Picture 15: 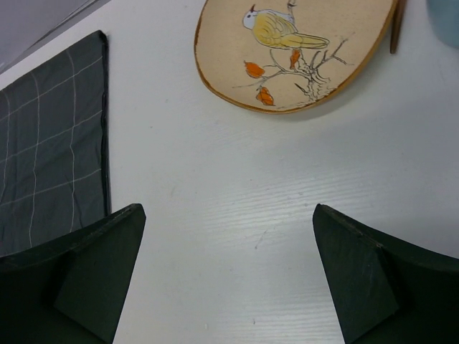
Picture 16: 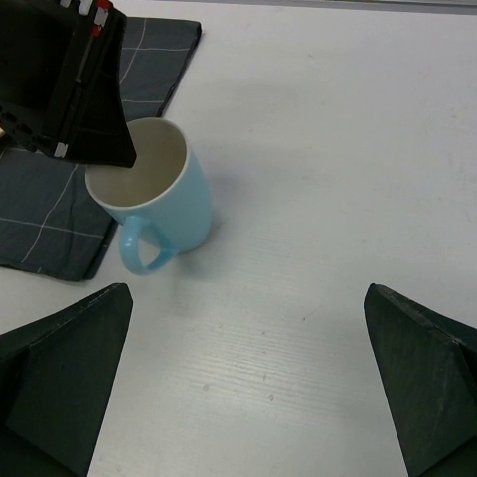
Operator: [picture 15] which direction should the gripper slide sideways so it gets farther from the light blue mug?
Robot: left
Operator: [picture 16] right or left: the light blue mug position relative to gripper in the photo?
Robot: left
